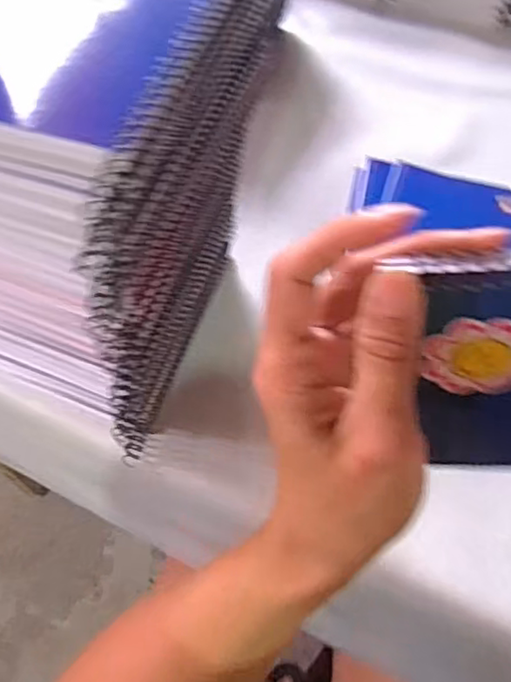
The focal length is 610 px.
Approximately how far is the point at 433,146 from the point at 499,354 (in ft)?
1.772

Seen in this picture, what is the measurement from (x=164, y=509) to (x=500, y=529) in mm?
247

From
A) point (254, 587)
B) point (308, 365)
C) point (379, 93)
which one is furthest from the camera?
point (379, 93)

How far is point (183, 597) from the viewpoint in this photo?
0.893ft

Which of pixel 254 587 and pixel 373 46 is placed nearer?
pixel 254 587

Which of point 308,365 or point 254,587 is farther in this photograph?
point 254,587

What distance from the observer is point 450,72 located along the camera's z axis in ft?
2.527

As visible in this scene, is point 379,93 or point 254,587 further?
point 379,93

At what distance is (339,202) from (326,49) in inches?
11.16

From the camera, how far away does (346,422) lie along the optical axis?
21.1 centimetres

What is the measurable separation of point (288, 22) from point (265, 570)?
2.369 feet

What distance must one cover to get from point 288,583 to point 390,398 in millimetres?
85

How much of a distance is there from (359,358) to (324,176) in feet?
1.488

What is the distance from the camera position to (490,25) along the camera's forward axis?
2.629ft

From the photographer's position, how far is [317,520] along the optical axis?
0.740ft

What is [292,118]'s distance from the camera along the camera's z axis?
2.190 feet

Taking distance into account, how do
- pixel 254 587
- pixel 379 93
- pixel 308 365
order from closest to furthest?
1. pixel 308 365
2. pixel 254 587
3. pixel 379 93

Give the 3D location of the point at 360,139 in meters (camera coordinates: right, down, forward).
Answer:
(0.118, -0.228, 0.682)

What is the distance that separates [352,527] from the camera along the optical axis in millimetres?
219

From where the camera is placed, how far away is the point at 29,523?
1.178m

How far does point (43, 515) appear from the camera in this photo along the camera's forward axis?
1185 millimetres

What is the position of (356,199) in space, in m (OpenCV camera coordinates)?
(0.100, -0.143, 0.614)

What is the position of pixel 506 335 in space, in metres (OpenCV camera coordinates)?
(0.083, -0.003, 0.220)
